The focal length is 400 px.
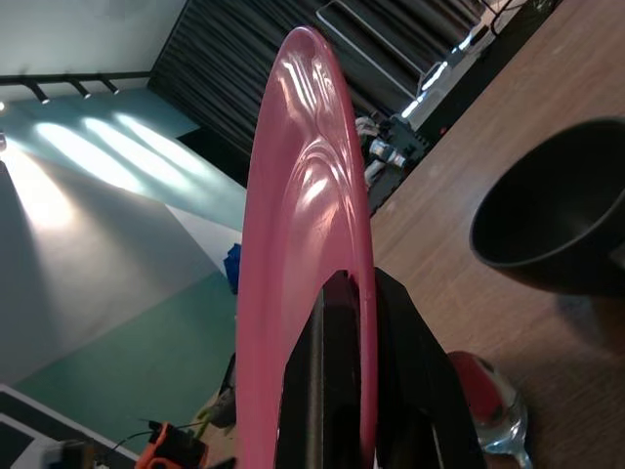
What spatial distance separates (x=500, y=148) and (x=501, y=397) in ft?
1.179

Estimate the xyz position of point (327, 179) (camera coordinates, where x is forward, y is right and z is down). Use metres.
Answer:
(0.155, 0.006, -0.019)

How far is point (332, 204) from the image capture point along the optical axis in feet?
0.497

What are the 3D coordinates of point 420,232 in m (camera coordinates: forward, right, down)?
(0.539, 0.147, 0.004)

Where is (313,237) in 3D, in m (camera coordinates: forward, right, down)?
(0.167, 0.001, 0.004)

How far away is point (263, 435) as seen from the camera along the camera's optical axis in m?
0.188

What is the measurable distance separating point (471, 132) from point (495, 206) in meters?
0.423

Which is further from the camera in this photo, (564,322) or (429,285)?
(429,285)

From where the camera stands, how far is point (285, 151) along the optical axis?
0.192m

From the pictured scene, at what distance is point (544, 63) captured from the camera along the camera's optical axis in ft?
1.815

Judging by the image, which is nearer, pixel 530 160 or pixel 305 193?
pixel 305 193

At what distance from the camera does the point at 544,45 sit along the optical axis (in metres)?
0.606

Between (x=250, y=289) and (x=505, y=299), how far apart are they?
189 mm

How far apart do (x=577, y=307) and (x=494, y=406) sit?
7.7 cm

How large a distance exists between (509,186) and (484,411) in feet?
0.460

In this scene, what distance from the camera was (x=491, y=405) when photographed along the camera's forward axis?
216mm

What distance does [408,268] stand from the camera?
0.494 meters

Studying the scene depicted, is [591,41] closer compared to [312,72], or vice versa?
[312,72]

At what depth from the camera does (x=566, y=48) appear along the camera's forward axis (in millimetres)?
517

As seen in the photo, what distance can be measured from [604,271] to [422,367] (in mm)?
163

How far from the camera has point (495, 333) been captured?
0.276 meters

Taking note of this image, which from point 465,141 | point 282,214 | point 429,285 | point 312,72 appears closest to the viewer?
point 312,72

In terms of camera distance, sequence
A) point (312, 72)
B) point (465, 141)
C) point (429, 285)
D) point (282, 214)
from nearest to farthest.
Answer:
point (312, 72) → point (282, 214) → point (429, 285) → point (465, 141)
